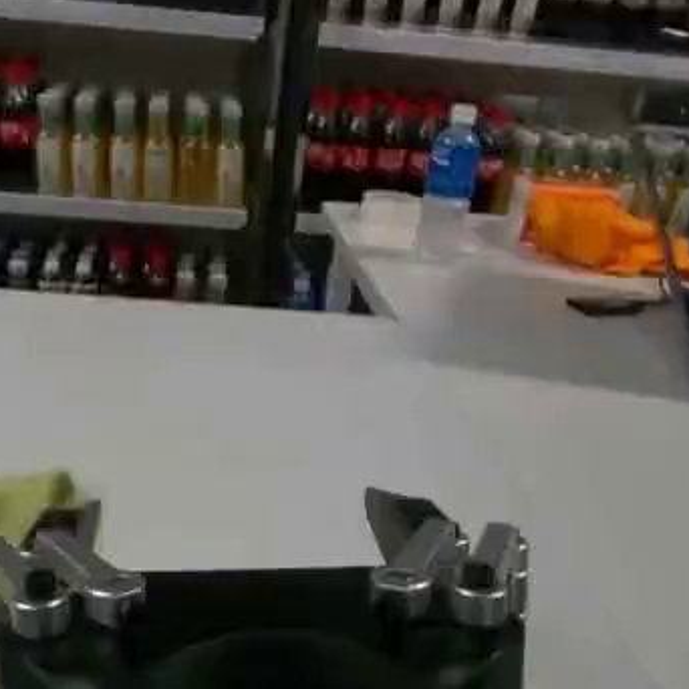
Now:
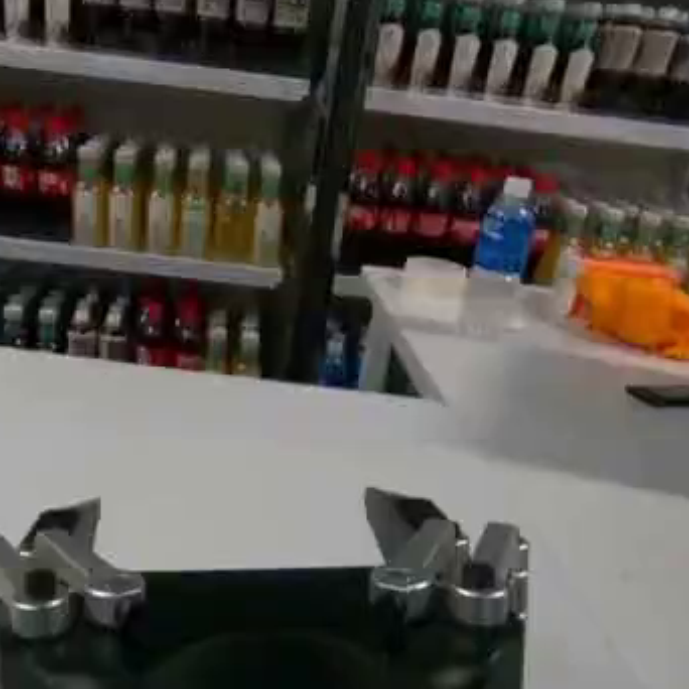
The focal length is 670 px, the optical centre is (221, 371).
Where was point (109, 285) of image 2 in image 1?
[77, 234]
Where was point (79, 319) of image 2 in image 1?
[49, 268]
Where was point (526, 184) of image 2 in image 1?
[471, 110]
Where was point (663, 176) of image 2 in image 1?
[614, 103]
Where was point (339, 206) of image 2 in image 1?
[298, 146]
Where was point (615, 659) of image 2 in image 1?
[537, 516]
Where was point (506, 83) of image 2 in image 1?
[458, 15]
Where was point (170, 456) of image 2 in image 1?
[142, 373]
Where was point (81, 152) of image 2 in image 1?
[41, 100]
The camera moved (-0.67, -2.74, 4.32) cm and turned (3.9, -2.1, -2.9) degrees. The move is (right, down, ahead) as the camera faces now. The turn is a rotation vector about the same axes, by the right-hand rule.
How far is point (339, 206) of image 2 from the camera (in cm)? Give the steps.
Same point in image 1: (298, 146)
Lens distortion: small
With the camera's turn undone = (298, 146) rotated by (-3.9, 2.1, 2.9) degrees = (331, 199)
Parallax in x = 331 − 339 = -8 px, too small to triangulate
Depth ≈ 120.6 cm
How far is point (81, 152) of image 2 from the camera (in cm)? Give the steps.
Same point in image 1: (41, 100)
Lens distortion: small
With the camera's turn undone = (41, 100) rotated by (-3.9, 2.1, 2.9) degrees = (83, 146)
Parallax in y = 146 − 152 = -6 px, too small to triangulate
Depth ≈ 130.5 cm
